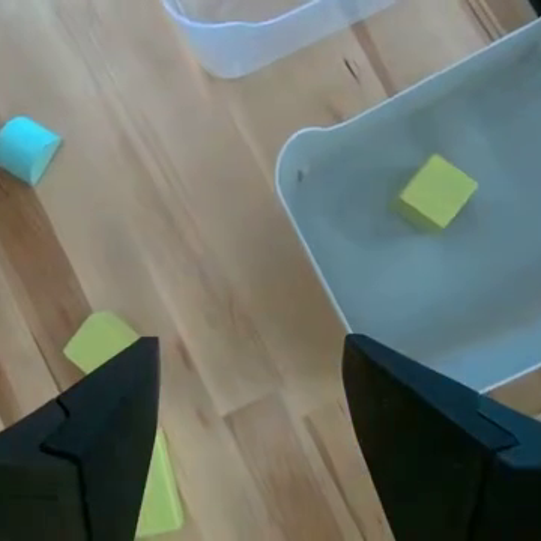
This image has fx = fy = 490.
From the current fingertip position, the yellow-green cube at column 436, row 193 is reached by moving 4.4 inches right, 0.1 inches up and 6.5 inches forward.
